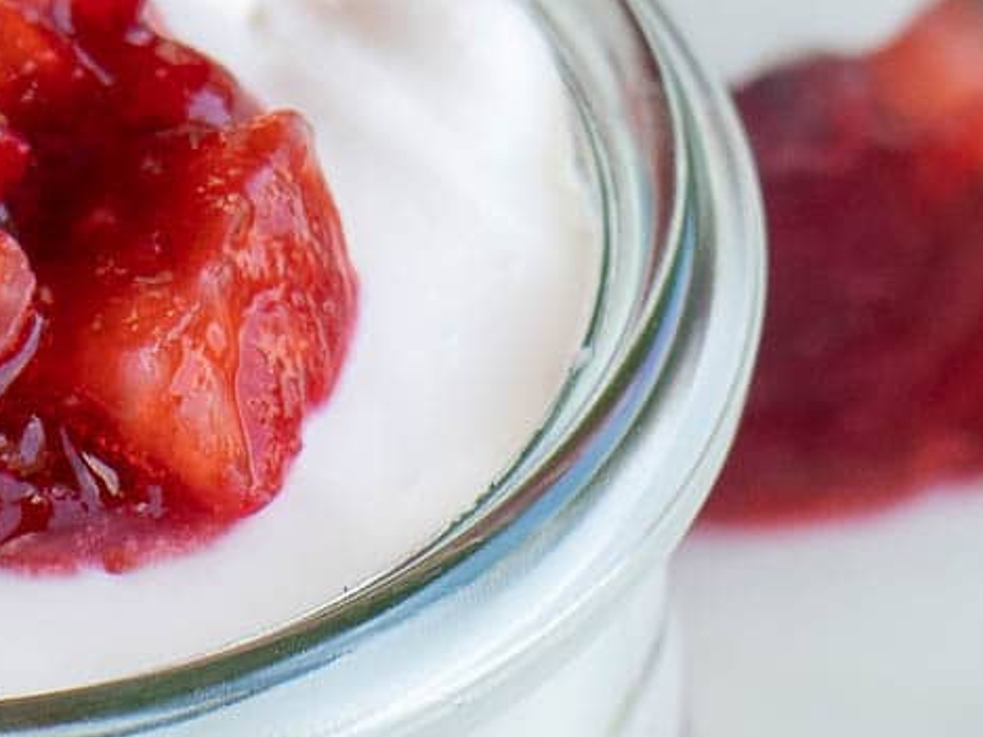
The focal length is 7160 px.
The real width of the chopped strawberry piece at x=208, y=313 is roughly 1.1 cm.
